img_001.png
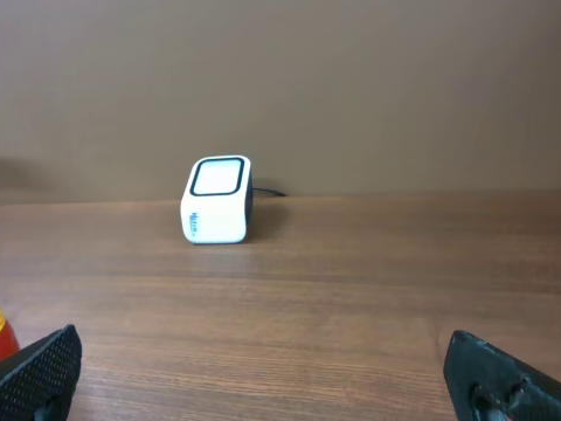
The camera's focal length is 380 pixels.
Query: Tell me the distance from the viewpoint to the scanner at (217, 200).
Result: 50.5 centimetres.
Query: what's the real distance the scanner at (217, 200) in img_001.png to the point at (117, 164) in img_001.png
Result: 26.8 centimetres.
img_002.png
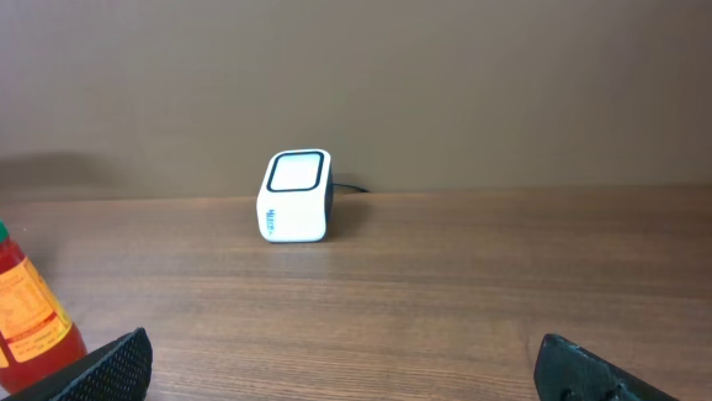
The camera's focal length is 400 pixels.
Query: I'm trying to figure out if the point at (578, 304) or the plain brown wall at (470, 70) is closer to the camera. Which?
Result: The point at (578, 304).
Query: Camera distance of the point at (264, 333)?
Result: 37.1 centimetres.
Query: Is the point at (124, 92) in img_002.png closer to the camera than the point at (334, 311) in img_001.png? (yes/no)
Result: No.
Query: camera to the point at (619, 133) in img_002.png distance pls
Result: 55.5 centimetres.
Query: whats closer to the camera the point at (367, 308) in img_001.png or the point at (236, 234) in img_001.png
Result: The point at (367, 308) in img_001.png.
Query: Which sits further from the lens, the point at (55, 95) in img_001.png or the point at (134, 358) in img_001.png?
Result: The point at (55, 95) in img_001.png.
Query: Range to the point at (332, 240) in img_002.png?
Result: 51.8 centimetres.
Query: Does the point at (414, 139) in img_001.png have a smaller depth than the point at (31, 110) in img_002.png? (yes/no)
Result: Yes.
